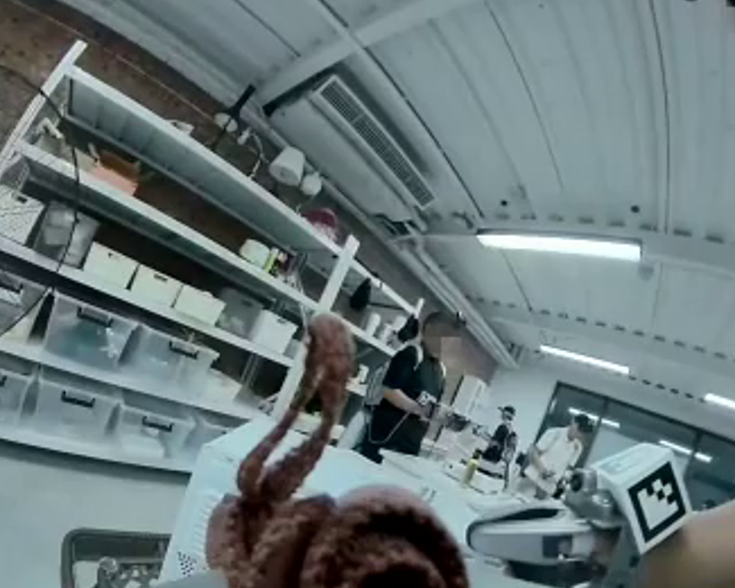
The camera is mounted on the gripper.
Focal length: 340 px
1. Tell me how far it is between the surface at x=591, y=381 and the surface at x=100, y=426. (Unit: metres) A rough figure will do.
6.10
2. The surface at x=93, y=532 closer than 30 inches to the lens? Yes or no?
Yes.
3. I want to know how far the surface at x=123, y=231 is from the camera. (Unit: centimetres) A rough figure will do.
189
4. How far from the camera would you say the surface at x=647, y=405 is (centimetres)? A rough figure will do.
422
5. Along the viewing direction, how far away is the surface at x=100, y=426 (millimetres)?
1405
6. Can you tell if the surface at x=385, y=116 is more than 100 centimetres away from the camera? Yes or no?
Yes.
